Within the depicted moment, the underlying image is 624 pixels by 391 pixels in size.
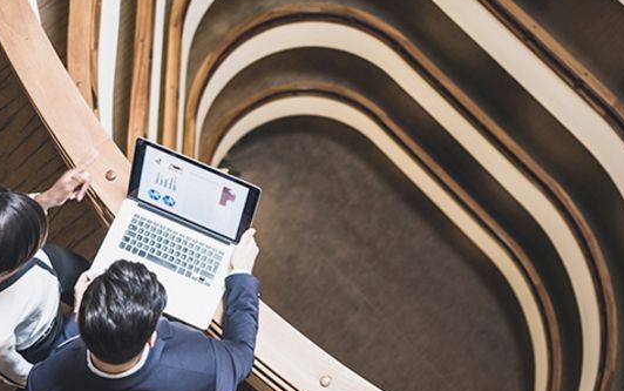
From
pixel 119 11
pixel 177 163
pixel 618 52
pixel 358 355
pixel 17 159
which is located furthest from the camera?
pixel 358 355

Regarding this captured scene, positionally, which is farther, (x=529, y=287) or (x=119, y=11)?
(x=529, y=287)

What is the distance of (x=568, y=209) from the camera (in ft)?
20.7

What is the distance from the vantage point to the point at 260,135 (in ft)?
25.3

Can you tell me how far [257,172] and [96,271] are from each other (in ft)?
16.9

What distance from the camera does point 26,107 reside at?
10.9 ft

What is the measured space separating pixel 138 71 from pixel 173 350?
2449 millimetres

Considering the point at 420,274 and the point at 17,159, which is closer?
the point at 17,159

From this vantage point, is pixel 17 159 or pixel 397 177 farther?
pixel 397 177

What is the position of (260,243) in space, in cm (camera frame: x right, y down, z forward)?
(-51, 48, 707)

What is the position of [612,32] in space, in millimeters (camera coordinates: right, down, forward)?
(2339, -1265, 5598)

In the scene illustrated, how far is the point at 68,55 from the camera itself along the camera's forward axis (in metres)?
3.13

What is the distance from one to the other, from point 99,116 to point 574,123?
4218 millimetres

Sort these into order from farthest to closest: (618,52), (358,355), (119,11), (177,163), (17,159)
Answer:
(358,355) → (618,52) → (119,11) → (17,159) → (177,163)

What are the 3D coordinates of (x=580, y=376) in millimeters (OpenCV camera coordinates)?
(2473, 1668, 6510)

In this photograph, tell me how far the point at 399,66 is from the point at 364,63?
1.54 feet

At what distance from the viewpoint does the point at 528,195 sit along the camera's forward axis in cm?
674

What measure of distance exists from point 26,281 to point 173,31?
317cm

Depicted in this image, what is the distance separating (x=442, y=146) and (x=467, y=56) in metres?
1.14

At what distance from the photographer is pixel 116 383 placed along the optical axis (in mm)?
1996

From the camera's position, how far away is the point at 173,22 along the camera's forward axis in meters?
5.04

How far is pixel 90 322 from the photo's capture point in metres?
1.85

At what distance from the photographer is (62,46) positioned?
3558 mm
